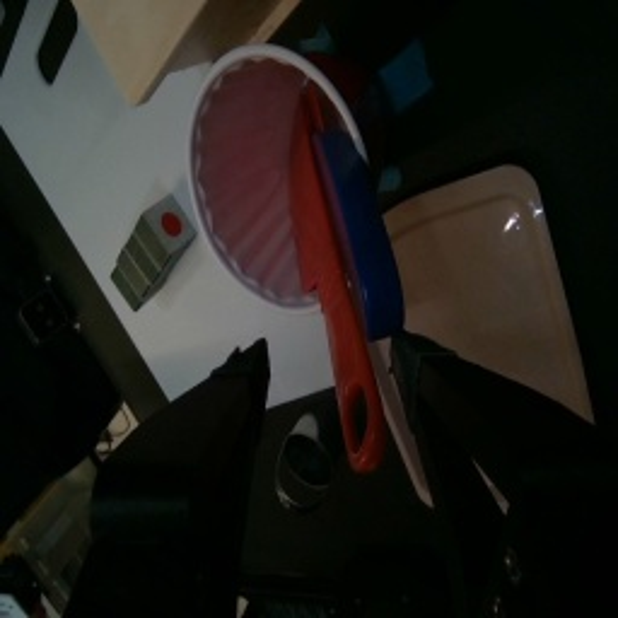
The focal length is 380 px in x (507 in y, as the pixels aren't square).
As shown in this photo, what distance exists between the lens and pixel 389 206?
266 mm

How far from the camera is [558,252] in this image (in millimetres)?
233

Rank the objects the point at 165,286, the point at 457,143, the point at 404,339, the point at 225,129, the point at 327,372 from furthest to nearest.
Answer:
the point at 165,286, the point at 327,372, the point at 457,143, the point at 225,129, the point at 404,339

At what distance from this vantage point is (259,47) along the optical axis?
0.532ft

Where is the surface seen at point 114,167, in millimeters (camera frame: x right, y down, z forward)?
(-186, -101, 354)

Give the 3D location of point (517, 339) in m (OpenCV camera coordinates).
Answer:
(0.145, 0.015, 0.264)

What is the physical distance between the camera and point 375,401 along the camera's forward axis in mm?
131

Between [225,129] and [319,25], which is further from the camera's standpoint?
[319,25]

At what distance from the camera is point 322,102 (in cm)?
19.3

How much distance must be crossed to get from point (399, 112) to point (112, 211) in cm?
29.4

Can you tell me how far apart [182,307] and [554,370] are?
0.333 meters

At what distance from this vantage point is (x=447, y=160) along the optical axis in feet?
0.782

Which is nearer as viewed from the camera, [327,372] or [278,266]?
[278,266]

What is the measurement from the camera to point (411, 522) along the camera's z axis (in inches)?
14.86

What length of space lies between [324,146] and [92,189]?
0.313m

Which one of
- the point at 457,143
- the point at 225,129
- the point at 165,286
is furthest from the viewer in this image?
the point at 165,286

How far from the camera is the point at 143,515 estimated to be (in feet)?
0.229

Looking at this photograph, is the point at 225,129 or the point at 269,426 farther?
the point at 269,426

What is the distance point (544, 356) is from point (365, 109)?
0.580 feet

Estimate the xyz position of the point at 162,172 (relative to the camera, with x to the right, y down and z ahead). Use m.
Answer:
(-0.131, -0.091, 0.332)

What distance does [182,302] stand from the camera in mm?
391

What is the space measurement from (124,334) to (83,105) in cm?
20.1

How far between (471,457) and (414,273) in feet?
0.656
